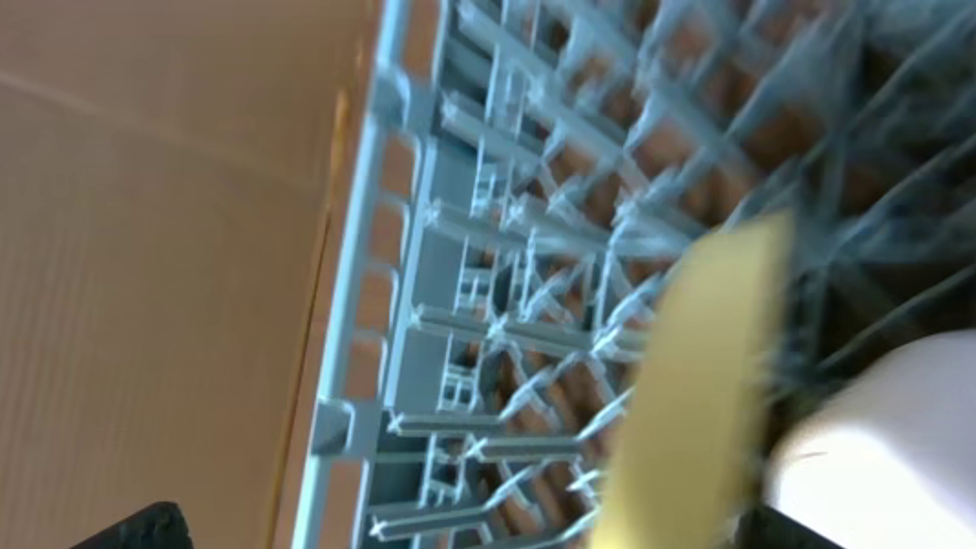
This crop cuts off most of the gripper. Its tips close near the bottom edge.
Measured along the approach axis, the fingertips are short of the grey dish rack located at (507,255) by 27.3 centimetres.
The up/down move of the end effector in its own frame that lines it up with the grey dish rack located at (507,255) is 4.6 centimetres down.
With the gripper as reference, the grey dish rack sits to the right.
